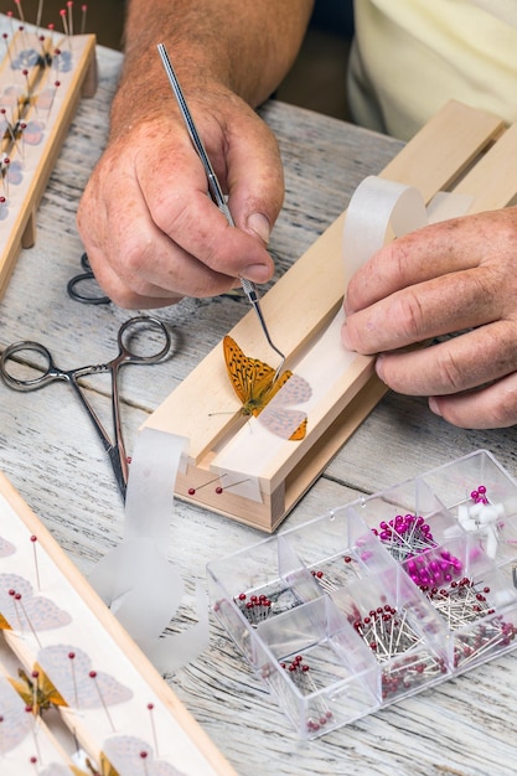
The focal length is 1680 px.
Not the pixel distance, the real one: how far is the translucent paper strip located at (146,558) from the mounted butterfly specimen located at (268,392)? (in centimeters) Tell me briefly.
10.4 centimetres
How far does the mounted butterfly specimen located at (268,392) lie from the point of view of this shot? (in centimeters) Answer in a sentence.
The depth is 81.0 centimetres.
